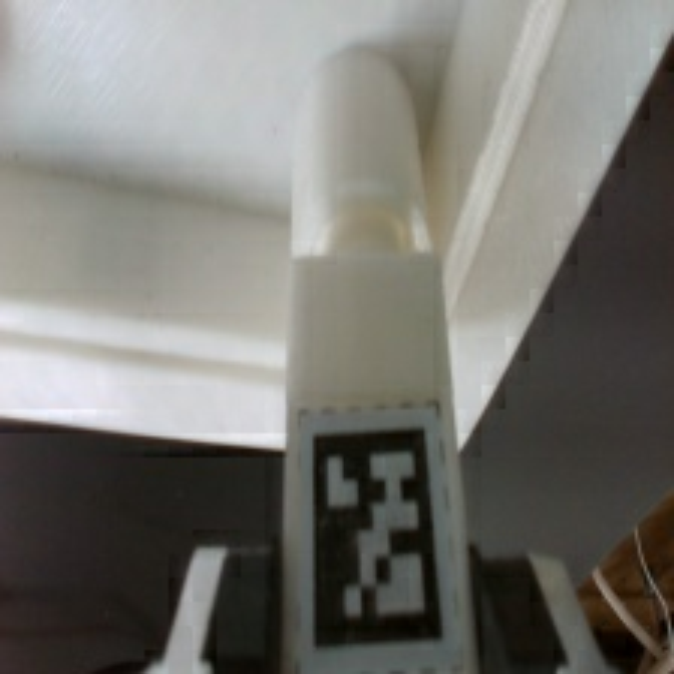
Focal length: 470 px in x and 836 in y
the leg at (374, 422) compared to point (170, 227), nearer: leg at (374, 422)
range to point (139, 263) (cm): 12.8
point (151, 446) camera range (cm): 20.2
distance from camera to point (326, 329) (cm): 8.1
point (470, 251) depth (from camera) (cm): 11.2
